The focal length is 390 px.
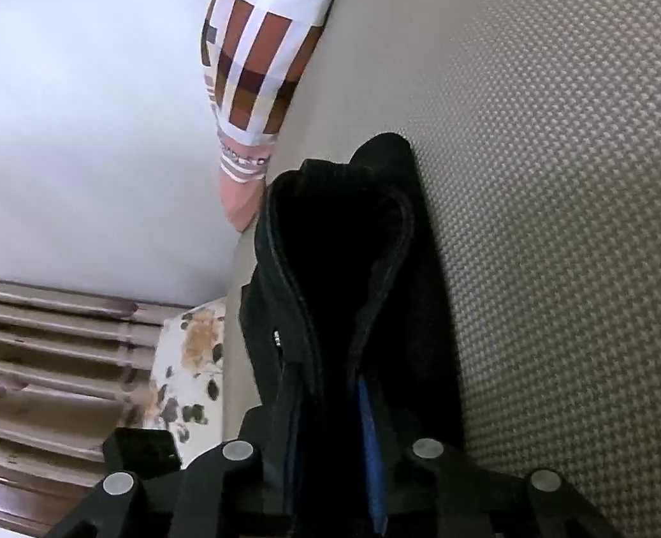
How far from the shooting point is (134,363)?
1.241 m

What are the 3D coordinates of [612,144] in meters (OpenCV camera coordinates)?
(0.076, -0.034, 0.082)

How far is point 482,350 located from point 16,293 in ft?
5.335

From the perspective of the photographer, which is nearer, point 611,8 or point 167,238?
point 611,8

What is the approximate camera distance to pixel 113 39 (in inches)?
21.29

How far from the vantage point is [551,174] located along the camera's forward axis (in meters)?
0.104

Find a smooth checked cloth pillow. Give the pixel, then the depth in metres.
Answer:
(276, 25), 0.395 metres

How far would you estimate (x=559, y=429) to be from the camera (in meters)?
0.088

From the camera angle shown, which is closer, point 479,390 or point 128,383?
point 479,390

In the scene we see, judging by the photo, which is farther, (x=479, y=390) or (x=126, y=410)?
(x=126, y=410)

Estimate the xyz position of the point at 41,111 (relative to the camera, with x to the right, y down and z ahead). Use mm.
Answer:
(-627, -345, 631)

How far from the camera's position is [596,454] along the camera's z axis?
0.074 meters

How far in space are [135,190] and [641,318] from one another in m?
1.023

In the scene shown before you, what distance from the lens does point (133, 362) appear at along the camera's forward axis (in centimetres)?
124.2

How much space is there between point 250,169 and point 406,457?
544mm

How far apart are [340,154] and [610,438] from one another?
26.0 centimetres

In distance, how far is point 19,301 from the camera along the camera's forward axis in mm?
1157

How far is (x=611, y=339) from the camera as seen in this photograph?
0.258 feet
